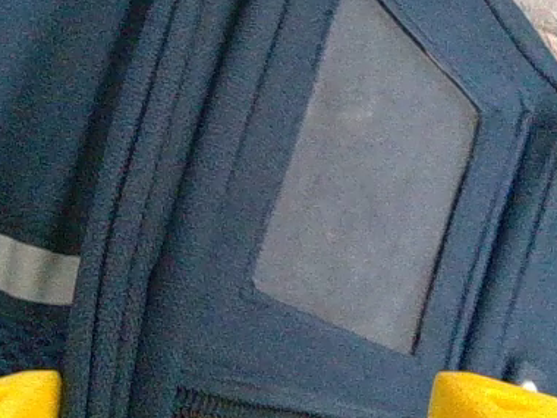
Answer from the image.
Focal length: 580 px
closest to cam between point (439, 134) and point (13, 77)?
point (13, 77)
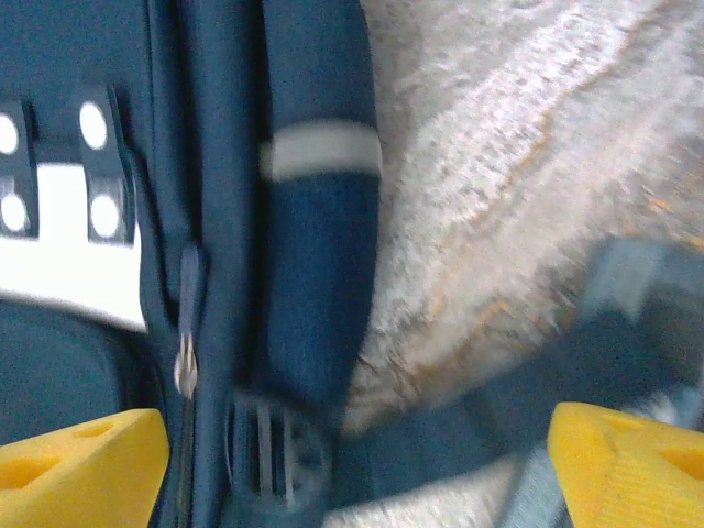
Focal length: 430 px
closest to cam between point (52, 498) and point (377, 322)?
point (52, 498)
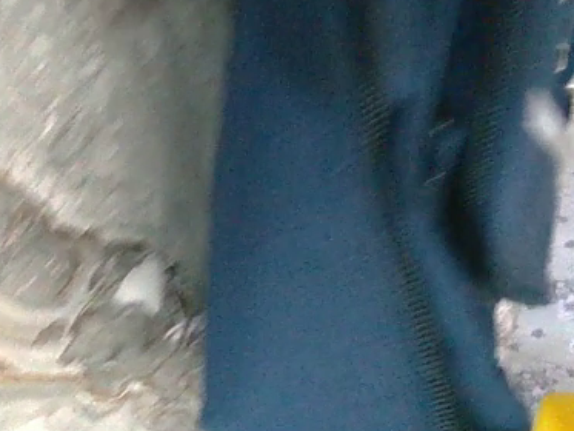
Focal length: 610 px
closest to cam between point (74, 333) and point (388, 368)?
point (388, 368)
